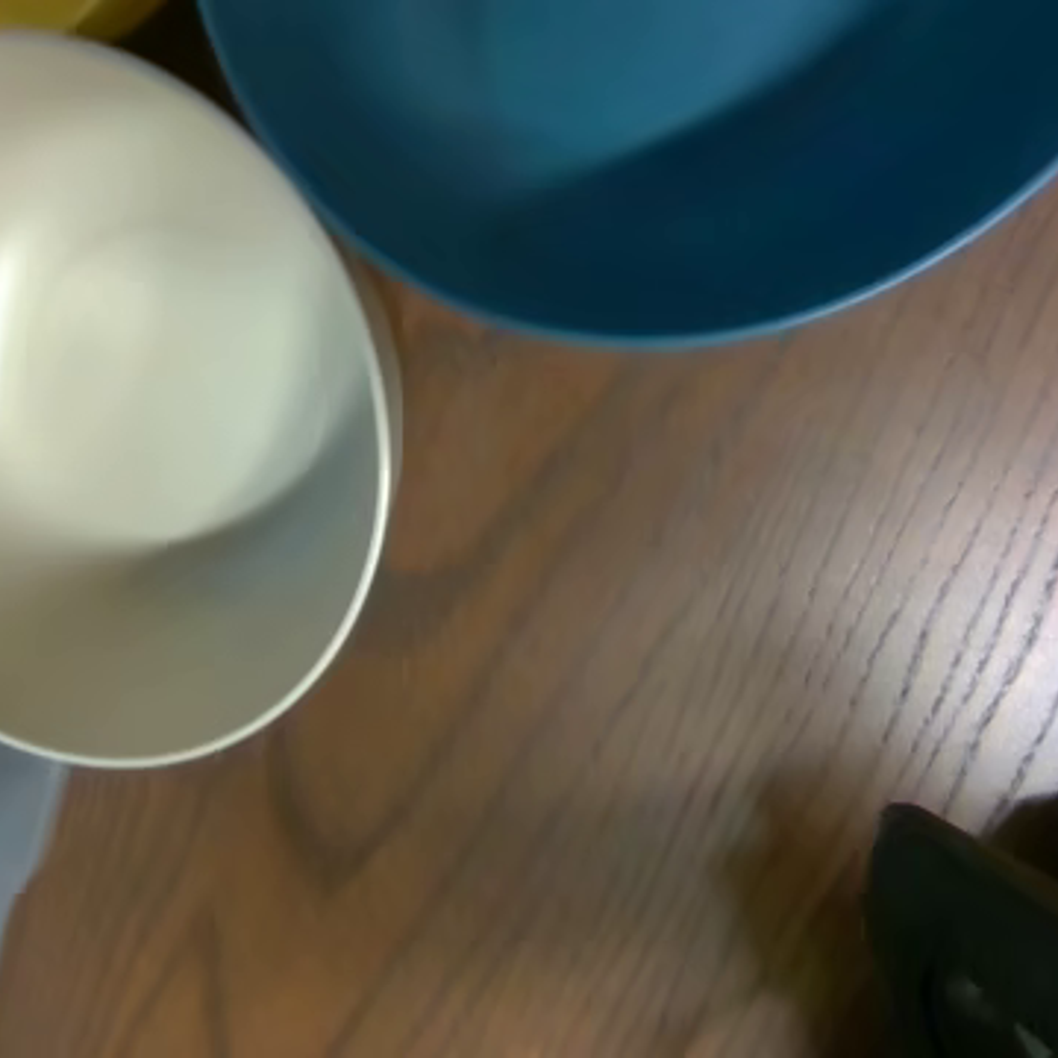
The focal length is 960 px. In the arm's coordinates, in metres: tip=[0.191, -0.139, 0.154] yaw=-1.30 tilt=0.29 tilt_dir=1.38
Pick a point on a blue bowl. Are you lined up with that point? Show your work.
Blue bowl: at (648, 171)
Where the gripper would land: (564, 477)
Gap right in the picture ≈ 0.016 m
Gap up in the picture ≈ 0.075 m
Picture right, in the arm's axes = (cos(yaw), sin(yaw)) = (cos(-1.30), sin(-1.30)) = (0.267, -0.964)
Picture up, in the arm's axes = (-sin(yaw), cos(yaw)) = (0.964, 0.267)
Move = gap right × picture right + gap up × picture up = 0.016 × (0.267, -0.964) + 0.075 × (0.964, 0.267) = (0.077, 0.005) m
Target = tip + move = (0.191, -0.139) + (0.077, 0.005) = (0.268, -0.134) m
Distance to move = √(0.077² + 0.005²) = 0.077 m
Lined up (within 0.02 m)? 0.077 ≥ 0.02, so no
